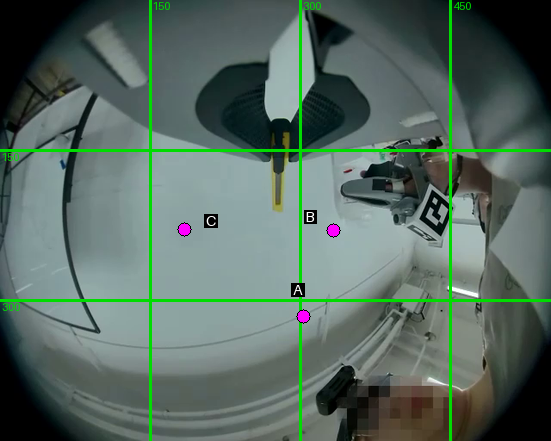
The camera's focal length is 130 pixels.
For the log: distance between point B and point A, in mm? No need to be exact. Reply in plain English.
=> It's about 811 millimetres.
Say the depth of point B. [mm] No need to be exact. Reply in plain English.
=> Roughly 1072 millimetres.
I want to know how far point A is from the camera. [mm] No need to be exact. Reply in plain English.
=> Maybe 996 millimetres.
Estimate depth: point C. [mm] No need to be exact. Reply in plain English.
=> Point C sits about 604 millimetres away.
